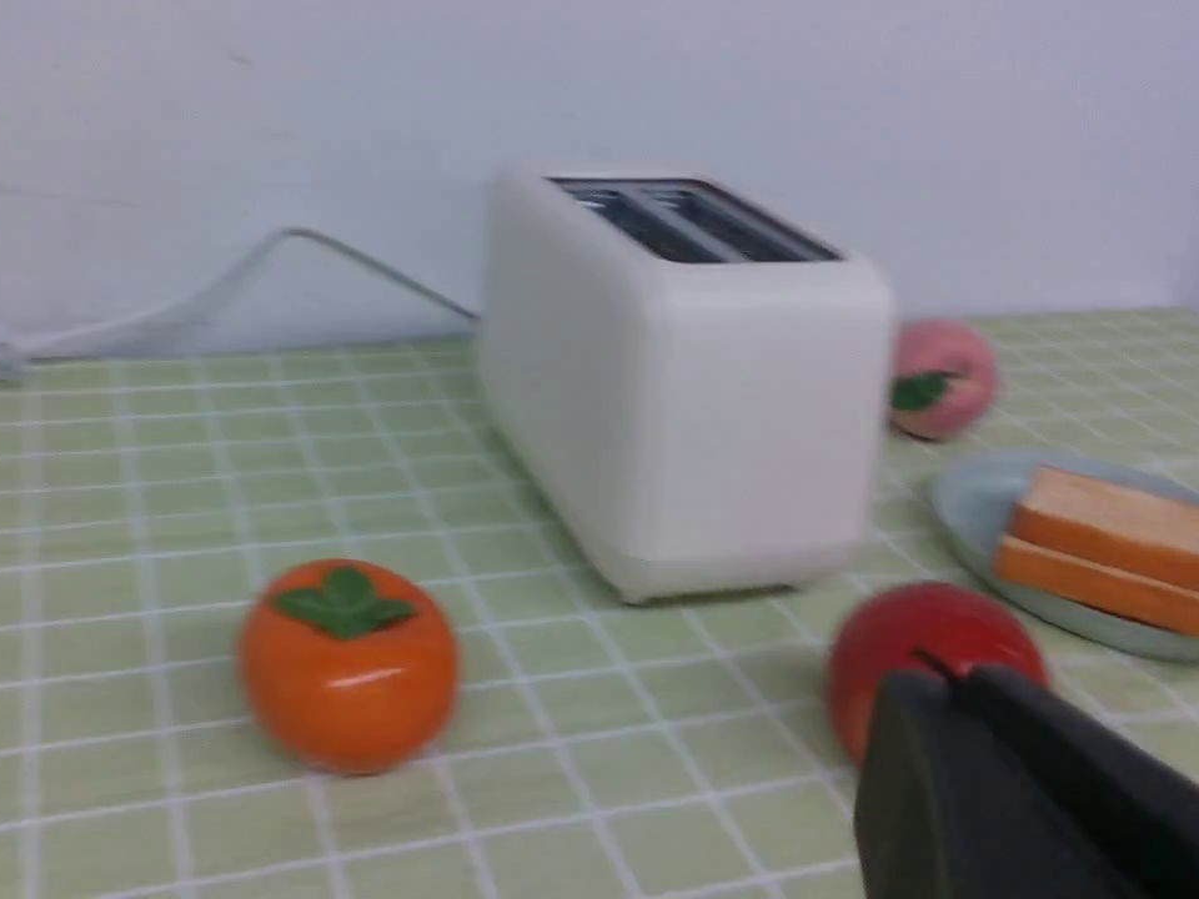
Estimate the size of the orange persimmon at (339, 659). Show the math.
Actual size ≈ 8.0 cm
Opposite edges: (255, 603), (442, 727)
Size in the image = √((442 − 255)² + (727 − 603)²) = 224 px
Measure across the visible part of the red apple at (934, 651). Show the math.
Actual size ≈ 7.7 cm
Opposite edges: (826, 697), (1014, 618)
Size in the image = √((1014 − 826)² + (697 − 618)²) = 204 px
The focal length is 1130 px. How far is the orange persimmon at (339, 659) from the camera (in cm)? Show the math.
Depth = focal length × actual size ÷ size in the image = 1130 × 8.0 ÷ 224 = 40.4 cm
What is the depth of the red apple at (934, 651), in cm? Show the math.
Depth = focal length × actual size ÷ size in the image = 1130 × 7.7 ÷ 204 = 42.7 cm
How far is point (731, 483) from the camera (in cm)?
50.3
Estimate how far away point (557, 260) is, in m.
0.493
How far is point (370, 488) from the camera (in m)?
0.596
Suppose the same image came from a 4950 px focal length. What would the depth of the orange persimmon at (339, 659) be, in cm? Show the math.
Depth = focal length × actual size ÷ size in the image = 4950 × 8.0 ÷ 224 = 176.8 cm
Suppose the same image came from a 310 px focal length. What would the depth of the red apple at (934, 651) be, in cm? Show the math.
Depth = focal length × actual size ÷ size in the image = 310 × 7.7 ÷ 204 = 11.7 cm
